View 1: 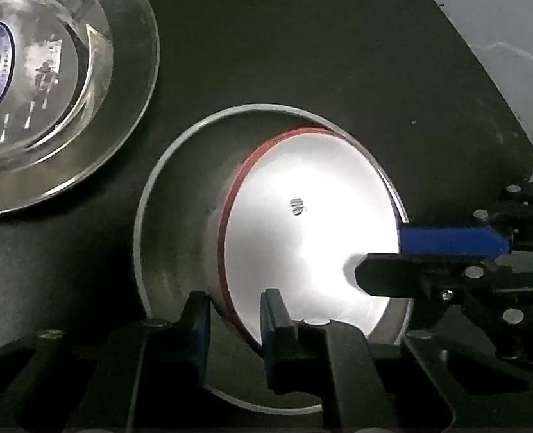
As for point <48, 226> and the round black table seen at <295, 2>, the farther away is the round black table seen at <295, 2>.
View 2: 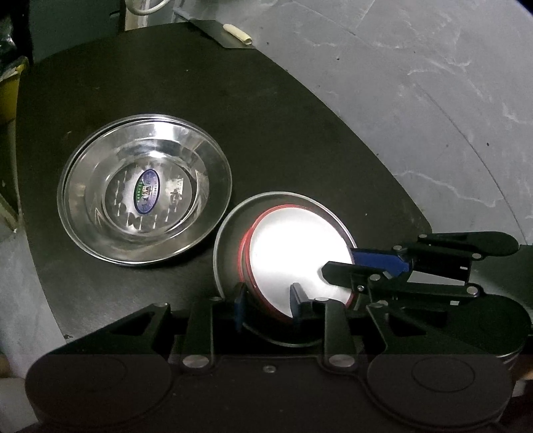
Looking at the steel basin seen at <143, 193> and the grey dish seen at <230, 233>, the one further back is the steel basin.
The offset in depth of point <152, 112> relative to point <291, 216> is 8.4 cm.
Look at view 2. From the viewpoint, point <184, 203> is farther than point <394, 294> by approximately 8.6 cm.
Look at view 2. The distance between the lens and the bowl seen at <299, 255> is 17.7 cm.
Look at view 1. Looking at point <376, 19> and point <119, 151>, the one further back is point <376, 19>.
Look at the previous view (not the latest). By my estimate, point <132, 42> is 20.3 cm from the camera.
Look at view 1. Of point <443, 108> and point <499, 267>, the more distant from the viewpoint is point <443, 108>.
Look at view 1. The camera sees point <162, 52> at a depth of 23.6 cm.
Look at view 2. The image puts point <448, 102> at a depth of 25.4 cm.
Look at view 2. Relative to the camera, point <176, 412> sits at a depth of 3.9 cm.
